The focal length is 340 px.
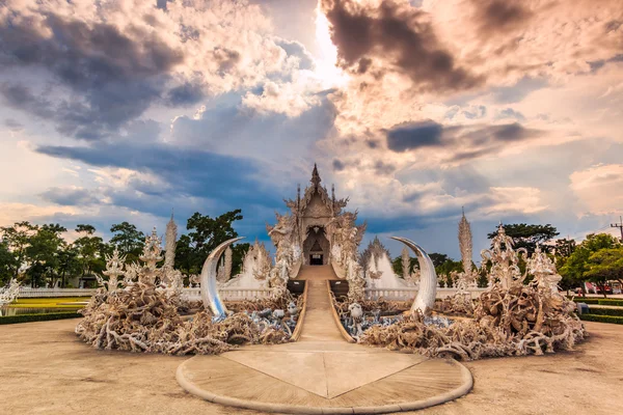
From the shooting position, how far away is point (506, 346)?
7.92 metres

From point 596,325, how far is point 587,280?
21.3 metres

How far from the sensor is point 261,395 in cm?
483

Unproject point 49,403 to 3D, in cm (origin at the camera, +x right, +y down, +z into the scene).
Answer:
(-354, 264, 461)

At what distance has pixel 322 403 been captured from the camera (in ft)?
15.0

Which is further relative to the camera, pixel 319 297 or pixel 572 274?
pixel 572 274

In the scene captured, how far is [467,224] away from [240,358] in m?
35.0

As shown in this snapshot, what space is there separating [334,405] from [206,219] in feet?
155

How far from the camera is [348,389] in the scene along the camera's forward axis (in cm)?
513

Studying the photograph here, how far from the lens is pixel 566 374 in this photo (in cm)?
629

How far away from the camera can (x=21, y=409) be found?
14.4 feet

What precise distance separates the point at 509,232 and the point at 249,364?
177 feet

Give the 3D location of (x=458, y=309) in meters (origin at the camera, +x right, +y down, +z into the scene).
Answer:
(7.27, 5.06, 16.91)

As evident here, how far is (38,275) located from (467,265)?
1875 inches

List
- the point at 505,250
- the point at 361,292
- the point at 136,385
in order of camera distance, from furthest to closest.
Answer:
the point at 361,292, the point at 505,250, the point at 136,385

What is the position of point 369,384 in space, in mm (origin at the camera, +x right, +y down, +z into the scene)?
(912, 2803, 5406)

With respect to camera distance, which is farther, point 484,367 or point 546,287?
point 546,287

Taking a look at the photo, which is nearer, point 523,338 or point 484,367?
point 484,367

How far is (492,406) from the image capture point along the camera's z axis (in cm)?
472

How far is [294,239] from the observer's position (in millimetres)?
32281

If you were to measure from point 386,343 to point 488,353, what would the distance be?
2273 millimetres

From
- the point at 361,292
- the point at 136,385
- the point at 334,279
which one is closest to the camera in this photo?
the point at 136,385

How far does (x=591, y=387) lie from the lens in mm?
5484
